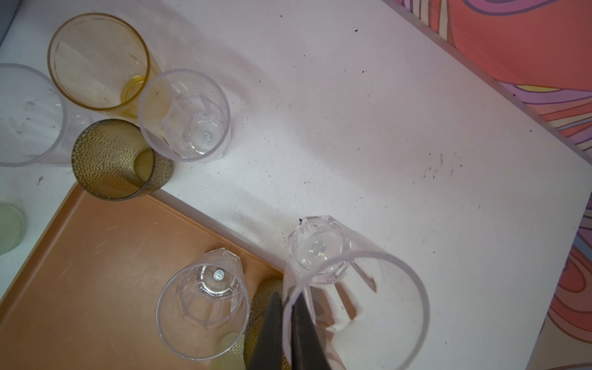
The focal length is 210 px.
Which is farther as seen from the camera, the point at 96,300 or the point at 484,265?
the point at 484,265

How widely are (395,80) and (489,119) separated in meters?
0.183

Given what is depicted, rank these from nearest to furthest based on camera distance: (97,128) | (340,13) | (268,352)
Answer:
(268,352), (97,128), (340,13)

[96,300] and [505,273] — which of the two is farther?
[505,273]

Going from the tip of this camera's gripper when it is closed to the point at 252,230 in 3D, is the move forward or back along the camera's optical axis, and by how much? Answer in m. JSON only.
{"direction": "forward", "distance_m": 0.197}

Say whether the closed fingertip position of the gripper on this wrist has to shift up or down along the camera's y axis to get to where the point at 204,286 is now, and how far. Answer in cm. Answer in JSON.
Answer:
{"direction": "down", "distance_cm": 7.6}

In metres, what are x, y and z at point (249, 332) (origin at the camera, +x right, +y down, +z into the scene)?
(-0.031, 0.128, 0.191)

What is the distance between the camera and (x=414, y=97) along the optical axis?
33.2 cm

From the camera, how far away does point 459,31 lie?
34.3 centimetres

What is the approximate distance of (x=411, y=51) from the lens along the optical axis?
1.091 ft

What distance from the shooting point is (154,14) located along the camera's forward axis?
0.278 m

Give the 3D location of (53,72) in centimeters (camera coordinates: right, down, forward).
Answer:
(-20.3, -9.2, 18.2)

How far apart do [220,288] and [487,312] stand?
0.434 metres

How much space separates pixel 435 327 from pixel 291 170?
329 mm

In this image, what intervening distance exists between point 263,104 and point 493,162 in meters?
0.396

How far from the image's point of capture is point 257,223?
11.50 inches

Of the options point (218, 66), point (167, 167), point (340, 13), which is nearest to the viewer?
point (167, 167)

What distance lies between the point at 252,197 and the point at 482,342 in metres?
0.439

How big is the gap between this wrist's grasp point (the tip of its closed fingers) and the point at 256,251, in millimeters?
204

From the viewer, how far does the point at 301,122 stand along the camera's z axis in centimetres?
30.4

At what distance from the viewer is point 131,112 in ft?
0.668

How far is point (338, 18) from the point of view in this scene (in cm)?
31.6

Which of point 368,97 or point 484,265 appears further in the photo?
point 484,265

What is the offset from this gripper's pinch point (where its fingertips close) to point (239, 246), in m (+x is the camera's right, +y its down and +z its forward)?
(-0.058, 0.028, 0.183)

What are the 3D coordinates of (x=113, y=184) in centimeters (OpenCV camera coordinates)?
(-18.7, 0.0, 22.9)

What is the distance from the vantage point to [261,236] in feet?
0.959

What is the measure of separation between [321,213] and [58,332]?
35.9 centimetres
